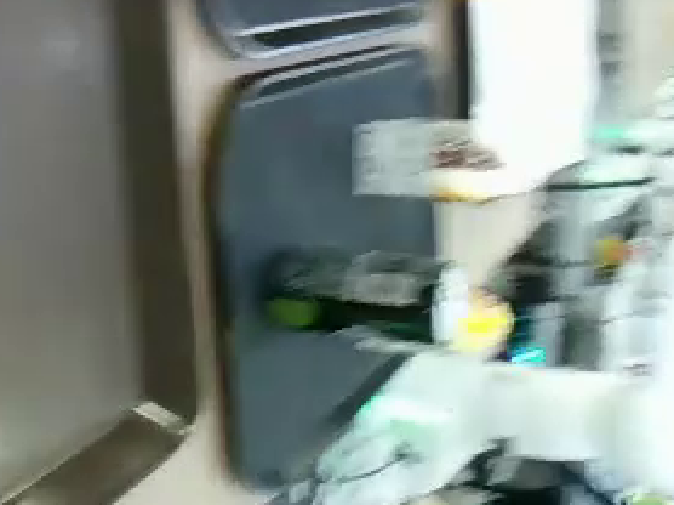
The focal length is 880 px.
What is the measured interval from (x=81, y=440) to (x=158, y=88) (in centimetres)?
18.4

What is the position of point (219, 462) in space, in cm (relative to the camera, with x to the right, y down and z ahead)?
(-7.2, 12.9, 52.8)

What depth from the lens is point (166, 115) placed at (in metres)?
0.44

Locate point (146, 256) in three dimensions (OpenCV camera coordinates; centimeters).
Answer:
(-10.0, 0.2, 45.4)

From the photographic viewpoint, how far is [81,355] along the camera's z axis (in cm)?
42.3

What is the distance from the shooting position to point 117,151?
0.42 metres

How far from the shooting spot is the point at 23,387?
386mm

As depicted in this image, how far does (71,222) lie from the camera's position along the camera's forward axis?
405 mm

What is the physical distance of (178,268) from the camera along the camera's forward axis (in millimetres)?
455

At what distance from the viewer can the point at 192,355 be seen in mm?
466

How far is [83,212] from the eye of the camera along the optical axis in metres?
0.41

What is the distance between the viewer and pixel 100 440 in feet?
1.45

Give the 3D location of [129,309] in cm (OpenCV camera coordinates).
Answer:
(-10.9, 3.0, 45.4)
